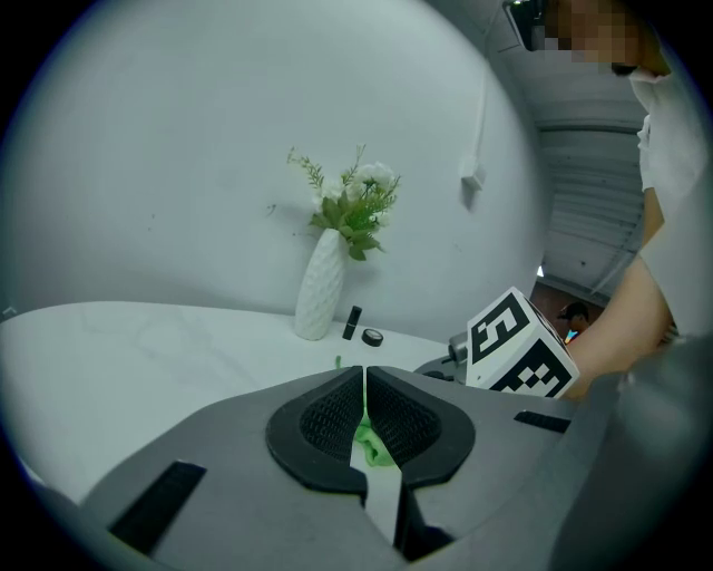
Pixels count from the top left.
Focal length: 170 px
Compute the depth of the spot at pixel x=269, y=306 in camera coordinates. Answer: approximately 346mm
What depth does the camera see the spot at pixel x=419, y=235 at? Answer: approximately 468mm
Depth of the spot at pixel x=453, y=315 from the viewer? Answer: approximately 695mm
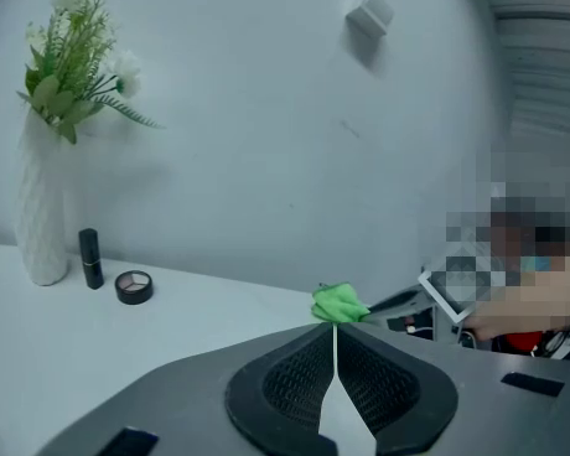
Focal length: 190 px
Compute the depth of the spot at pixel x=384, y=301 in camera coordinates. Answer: approximately 253mm
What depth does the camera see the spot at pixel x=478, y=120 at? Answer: approximately 578mm
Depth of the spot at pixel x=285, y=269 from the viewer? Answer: approximately 419mm
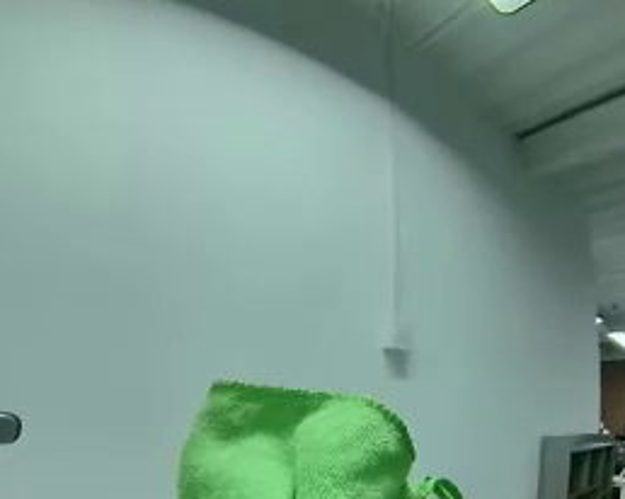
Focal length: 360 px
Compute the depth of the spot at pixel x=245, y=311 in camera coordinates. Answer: approximately 819mm
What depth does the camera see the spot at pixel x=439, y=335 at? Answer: approximately 1157mm
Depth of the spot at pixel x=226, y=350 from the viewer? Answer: approximately 763mm
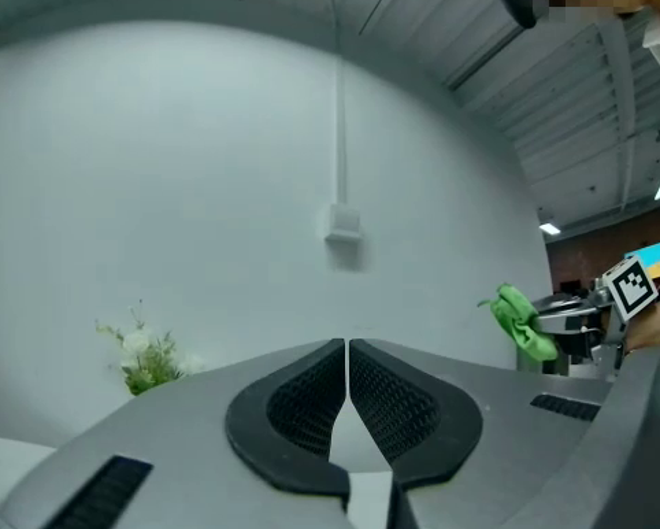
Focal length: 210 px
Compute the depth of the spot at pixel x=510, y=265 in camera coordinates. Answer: approximately 920mm
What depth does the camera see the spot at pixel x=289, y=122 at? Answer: approximately 536mm
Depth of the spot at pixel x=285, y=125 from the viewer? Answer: approximately 530mm
